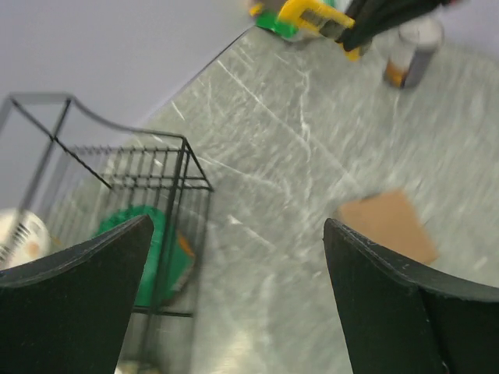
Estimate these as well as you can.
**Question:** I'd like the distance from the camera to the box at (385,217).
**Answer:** Approximately 0.435 m.

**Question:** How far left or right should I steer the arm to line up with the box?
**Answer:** Just about 0.200 m right.

